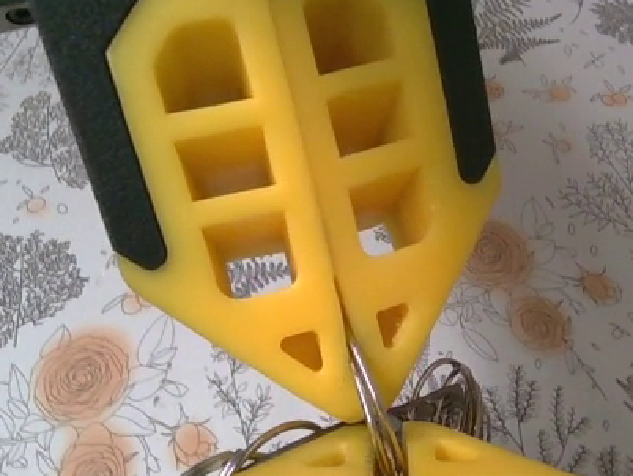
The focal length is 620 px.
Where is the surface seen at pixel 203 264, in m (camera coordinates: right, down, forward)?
(-0.014, 0.003, 0.079)

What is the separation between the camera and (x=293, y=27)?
0.076 meters

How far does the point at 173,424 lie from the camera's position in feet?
0.860

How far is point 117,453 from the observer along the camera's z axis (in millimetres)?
257

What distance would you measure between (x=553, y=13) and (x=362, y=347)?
39.2 centimetres

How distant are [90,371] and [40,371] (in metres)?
0.021

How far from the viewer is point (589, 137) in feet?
1.118

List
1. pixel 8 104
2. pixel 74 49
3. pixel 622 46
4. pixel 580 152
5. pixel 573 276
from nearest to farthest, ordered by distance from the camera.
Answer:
pixel 74 49
pixel 573 276
pixel 580 152
pixel 8 104
pixel 622 46

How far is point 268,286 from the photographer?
296 millimetres

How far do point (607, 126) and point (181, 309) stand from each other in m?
0.335

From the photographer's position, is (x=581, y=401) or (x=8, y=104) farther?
(x=8, y=104)

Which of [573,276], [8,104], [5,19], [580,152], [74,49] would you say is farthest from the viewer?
[8,104]

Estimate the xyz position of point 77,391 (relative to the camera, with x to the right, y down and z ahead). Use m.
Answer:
(-0.099, 0.064, 0.271)

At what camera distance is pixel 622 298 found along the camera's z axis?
0.940 feet

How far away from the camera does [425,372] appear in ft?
0.867

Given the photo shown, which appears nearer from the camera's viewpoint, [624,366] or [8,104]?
[624,366]

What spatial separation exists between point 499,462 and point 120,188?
57 millimetres

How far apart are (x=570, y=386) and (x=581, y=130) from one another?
0.158m

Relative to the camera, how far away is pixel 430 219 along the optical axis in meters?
0.083

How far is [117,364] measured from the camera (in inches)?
10.89

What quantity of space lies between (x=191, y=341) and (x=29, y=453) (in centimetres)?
7.4

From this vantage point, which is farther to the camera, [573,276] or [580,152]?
[580,152]

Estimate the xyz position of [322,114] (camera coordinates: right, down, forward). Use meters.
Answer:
(0.001, -0.016, 0.078)
